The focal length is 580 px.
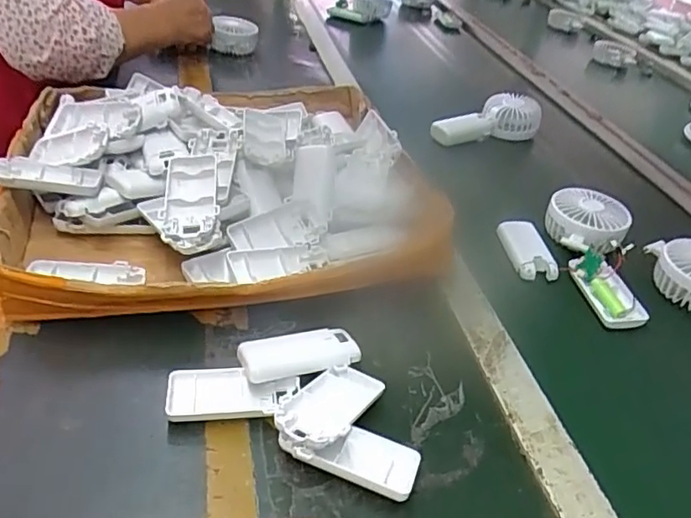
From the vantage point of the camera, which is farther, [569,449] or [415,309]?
[415,309]

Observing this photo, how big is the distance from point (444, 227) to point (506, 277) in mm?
146

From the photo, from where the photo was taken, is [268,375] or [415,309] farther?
[415,309]

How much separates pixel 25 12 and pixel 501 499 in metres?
0.700

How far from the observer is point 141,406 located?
16.67 inches

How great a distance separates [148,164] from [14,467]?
0.973 feet

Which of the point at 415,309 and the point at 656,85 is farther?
the point at 656,85

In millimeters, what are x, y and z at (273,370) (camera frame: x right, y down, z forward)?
(-54, 85, 437)

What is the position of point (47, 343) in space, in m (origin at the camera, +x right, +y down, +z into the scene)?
(-0.237, 0.067, 0.457)

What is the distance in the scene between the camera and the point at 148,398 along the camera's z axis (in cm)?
43.0

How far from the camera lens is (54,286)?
434mm

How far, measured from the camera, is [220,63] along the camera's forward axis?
0.970 m

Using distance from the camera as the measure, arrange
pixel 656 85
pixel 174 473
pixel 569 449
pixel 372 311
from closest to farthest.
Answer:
pixel 174 473
pixel 569 449
pixel 372 311
pixel 656 85

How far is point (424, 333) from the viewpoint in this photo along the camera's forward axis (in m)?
0.500

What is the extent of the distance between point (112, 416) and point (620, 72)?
1.236m

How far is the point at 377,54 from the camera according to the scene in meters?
1.237

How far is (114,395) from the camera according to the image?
0.433m

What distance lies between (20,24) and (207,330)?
0.451 m

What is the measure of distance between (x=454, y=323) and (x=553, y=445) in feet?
0.429

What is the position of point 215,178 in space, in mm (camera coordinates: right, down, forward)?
(-122, -75, 537)

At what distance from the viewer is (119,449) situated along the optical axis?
393 millimetres

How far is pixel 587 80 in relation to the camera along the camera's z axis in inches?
49.61

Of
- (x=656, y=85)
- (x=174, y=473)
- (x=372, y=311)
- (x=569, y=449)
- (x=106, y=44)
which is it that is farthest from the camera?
(x=656, y=85)
